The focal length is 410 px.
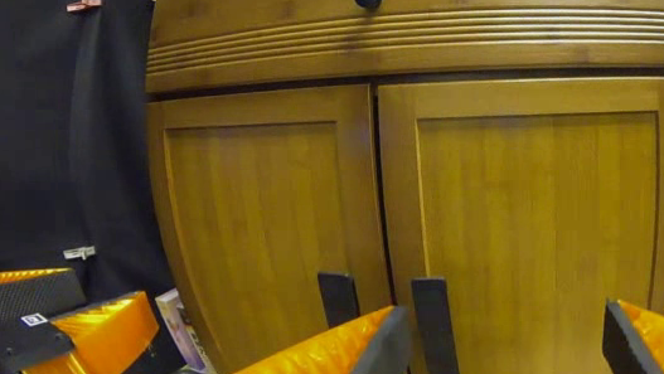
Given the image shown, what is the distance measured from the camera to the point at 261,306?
16.05 inches

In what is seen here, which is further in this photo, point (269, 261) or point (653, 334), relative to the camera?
point (269, 261)

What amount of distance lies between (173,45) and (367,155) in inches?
9.97

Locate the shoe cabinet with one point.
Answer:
(417, 170)

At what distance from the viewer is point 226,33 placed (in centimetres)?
36.2

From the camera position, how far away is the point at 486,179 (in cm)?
29.7

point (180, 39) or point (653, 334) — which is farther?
point (180, 39)

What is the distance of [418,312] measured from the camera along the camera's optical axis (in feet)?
1.043

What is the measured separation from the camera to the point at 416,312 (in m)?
0.319

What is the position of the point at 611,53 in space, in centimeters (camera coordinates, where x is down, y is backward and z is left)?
(-11.6, -23.8, -20.9)

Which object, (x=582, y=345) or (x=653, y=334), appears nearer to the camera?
(x=653, y=334)

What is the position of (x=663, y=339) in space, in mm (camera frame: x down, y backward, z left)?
(58, -83, -89)

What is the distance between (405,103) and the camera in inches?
12.09

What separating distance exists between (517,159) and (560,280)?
126 millimetres

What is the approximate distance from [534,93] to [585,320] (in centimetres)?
23.5

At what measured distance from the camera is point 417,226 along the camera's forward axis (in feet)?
1.063

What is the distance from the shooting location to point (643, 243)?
0.257 meters

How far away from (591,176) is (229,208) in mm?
328
